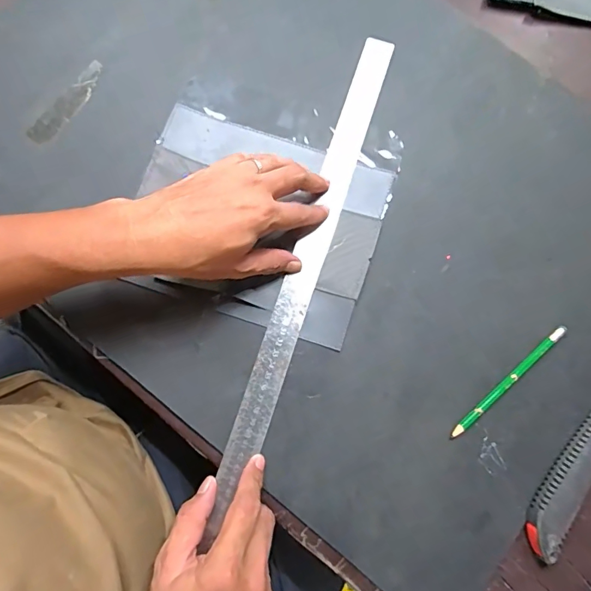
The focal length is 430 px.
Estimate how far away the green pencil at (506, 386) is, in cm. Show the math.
Opposite edges: (450, 438), (564, 327)
True size parallel to the image plane ~ 13.7 cm
Size in pixels = sqrt((564 - 450)**2 + (438 - 327)**2) = 159 px
Depth = focal length * true size / size in pixels = 430 * 13.7 / 159 = 37.1 cm
